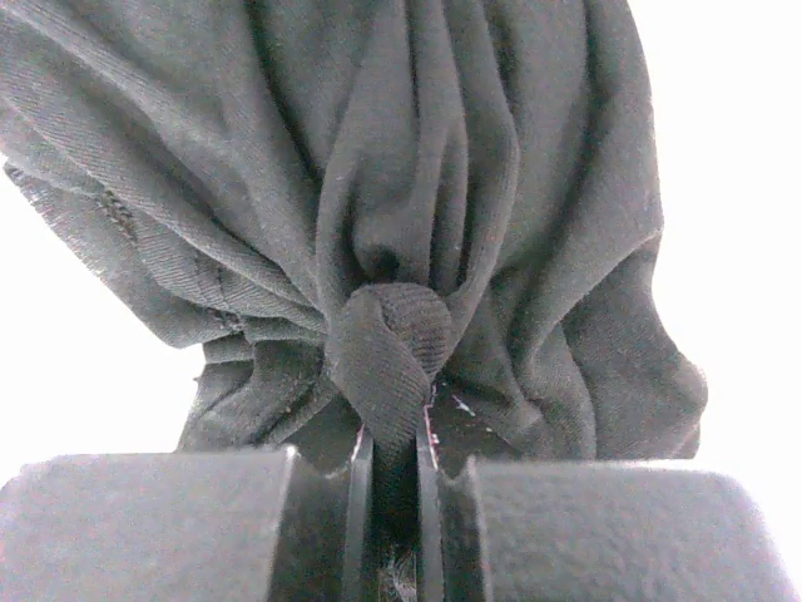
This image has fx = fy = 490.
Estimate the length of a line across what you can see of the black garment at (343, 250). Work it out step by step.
True size ≈ 16.9 cm
Edges: (74, 250), (657, 250)
Size in pixels = 657 - 74 = 583 px
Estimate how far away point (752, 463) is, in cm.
17.4
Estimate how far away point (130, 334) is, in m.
0.153
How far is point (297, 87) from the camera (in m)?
0.117
